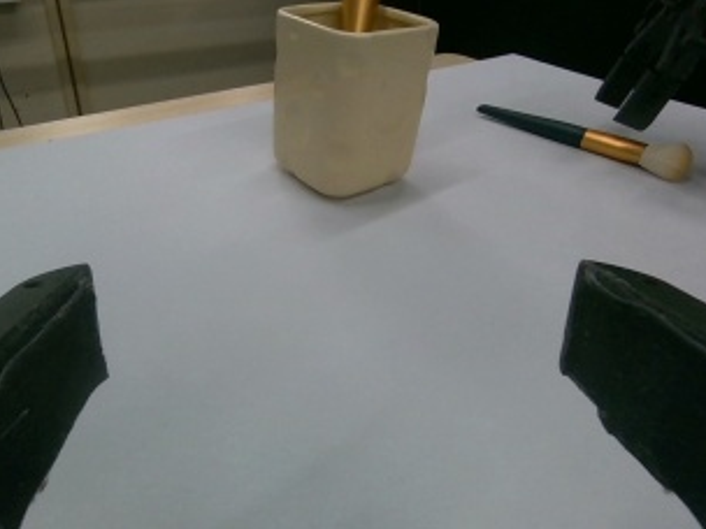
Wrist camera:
Q: What's the actual width across the cup at x=354, y=100, in centimetres?
A: Maybe 9.6 centimetres.
Q: Range to the cup at x=354, y=100, in centimetres?
A: The camera is 29.3 centimetres from the cup at x=354, y=100.
